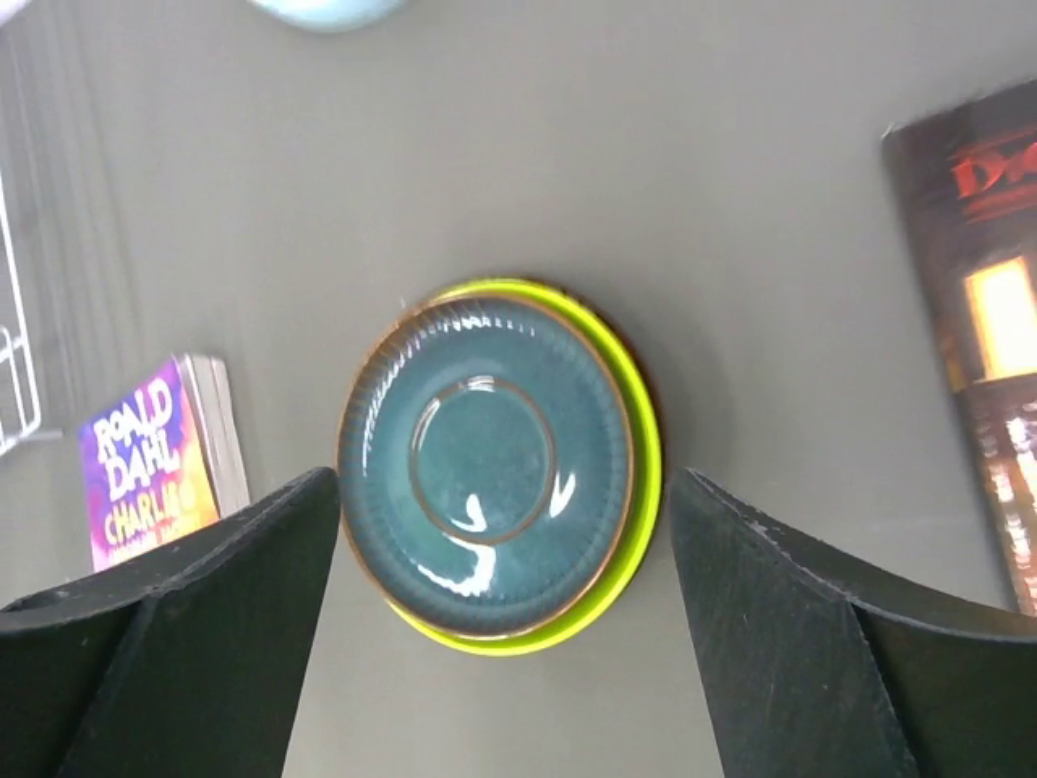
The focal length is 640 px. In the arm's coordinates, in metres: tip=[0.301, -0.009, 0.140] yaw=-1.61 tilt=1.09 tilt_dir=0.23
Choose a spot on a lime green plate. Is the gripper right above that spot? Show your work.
Lime green plate: at (632, 550)
Where the gripper would land: (620, 485)
Gap right in the picture ≈ 0.004 m
Gap up in the picture ≈ -0.024 m
Picture right, in the arm's axes = (cos(yaw), sin(yaw)) = (cos(-1.61), sin(-1.61)) = (-0.039, -0.999)
Picture up, in the arm's axes = (-sin(yaw), cos(yaw)) = (0.999, -0.039)
Move = gap right × picture right + gap up × picture up = 0.004 × (-0.039, -0.999) + (-0.024) × (0.999, -0.039) = (-0.024, -0.003) m
Target = tip + move = (0.301, -0.009) + (-0.024, -0.003) = (0.277, -0.012) m
Distance to move = √((-0.024)² + (-0.003)²) = 0.024 m
Lined up (within 0.02 m)? 0.024 ≥ 0.02, so no
